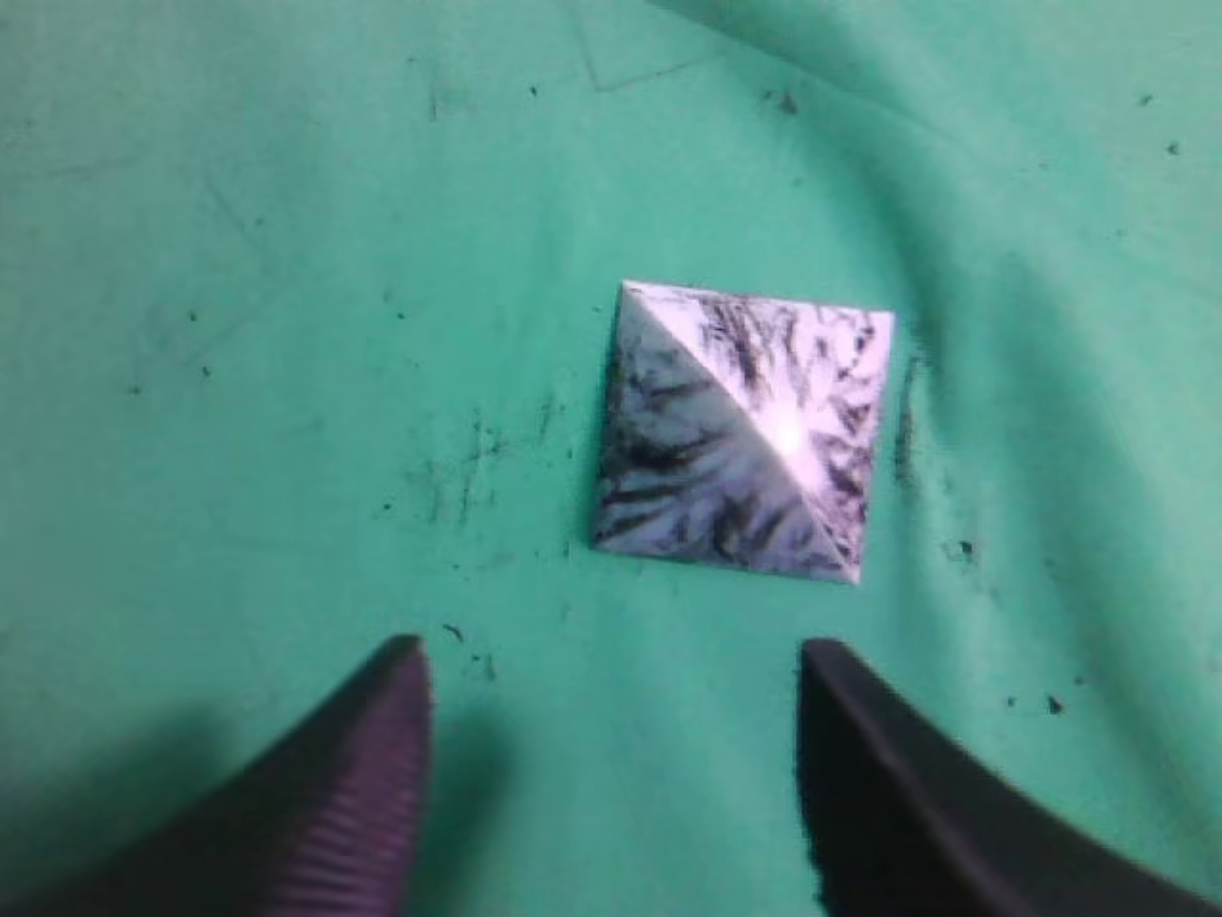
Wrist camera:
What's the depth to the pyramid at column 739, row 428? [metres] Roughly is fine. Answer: 0.21 m
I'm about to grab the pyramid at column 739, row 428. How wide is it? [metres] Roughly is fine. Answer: 0.06 m
